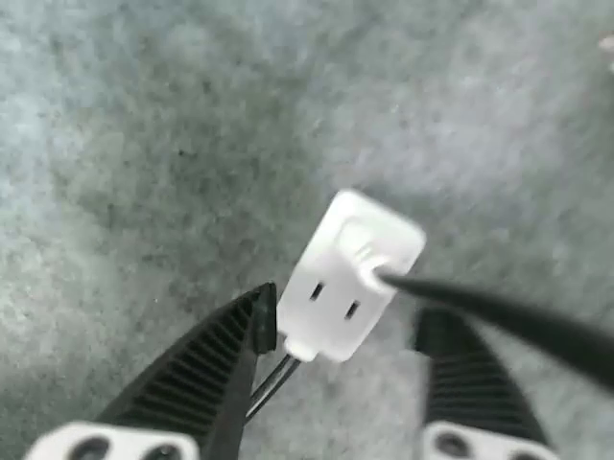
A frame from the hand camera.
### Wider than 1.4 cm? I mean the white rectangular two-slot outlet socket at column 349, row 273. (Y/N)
Y.

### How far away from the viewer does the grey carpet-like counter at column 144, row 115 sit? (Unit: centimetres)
15.1 cm.

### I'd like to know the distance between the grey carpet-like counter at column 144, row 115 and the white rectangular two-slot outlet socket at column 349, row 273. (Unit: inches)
3.5 in.

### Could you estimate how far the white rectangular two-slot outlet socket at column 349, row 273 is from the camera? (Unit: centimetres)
14.4 cm.

